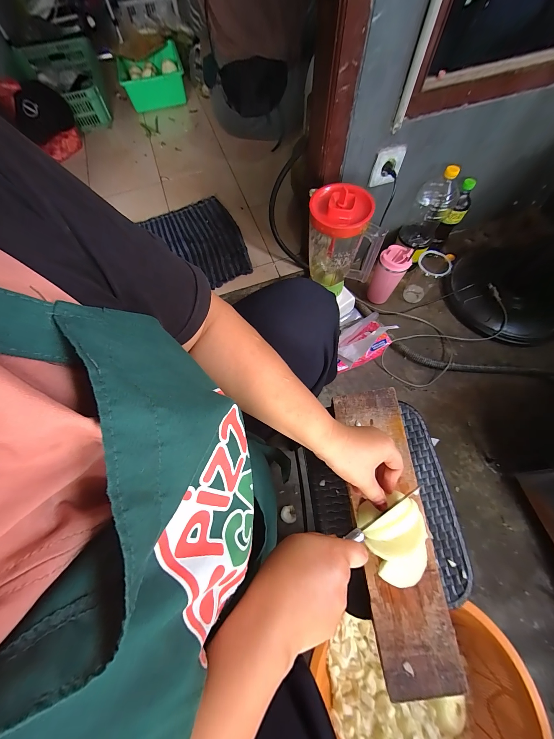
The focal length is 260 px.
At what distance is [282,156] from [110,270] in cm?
125.3

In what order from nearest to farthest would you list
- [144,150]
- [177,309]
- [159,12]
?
[177,309] → [144,150] → [159,12]

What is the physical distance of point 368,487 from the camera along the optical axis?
0.300 m

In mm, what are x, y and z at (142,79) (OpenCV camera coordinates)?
(-616, -1328, 1189)

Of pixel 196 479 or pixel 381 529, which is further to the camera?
pixel 381 529

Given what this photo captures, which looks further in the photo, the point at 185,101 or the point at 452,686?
the point at 185,101

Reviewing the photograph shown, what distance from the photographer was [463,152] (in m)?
0.699

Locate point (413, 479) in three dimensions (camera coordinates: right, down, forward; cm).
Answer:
(19.1, 15.4, 36.5)

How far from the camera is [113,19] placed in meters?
1.277

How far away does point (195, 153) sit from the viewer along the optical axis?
3.604ft

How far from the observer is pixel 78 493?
137 millimetres

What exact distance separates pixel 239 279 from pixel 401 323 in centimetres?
54.4

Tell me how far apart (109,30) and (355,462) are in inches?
91.16

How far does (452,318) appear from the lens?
83.0cm

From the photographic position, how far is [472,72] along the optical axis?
539mm

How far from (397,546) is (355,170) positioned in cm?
78.1

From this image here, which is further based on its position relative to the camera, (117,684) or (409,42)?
(409,42)

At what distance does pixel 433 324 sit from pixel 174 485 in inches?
35.70

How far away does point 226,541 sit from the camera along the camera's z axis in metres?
0.204

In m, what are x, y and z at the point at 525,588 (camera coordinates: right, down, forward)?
(0.541, 0.476, 0.565)

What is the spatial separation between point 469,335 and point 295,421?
783 mm

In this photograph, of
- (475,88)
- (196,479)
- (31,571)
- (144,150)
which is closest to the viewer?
(31,571)

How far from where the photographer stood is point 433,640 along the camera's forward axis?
298 mm
